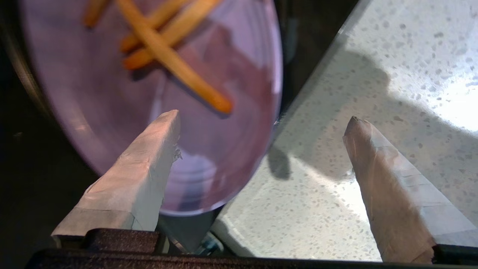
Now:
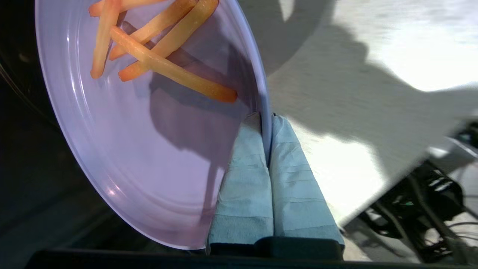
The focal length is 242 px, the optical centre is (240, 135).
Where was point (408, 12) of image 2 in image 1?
out of view
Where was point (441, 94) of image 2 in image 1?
out of view
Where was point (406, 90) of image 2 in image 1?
out of view
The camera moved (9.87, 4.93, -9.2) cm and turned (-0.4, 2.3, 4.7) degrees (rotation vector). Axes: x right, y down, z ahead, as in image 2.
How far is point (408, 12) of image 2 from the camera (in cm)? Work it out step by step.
In image 1: out of view, so can't triangulate
Estimated depth ~ 17.4 cm
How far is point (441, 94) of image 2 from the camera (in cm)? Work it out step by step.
In image 1: out of view, so can't triangulate
Estimated depth ~ 18.5 cm
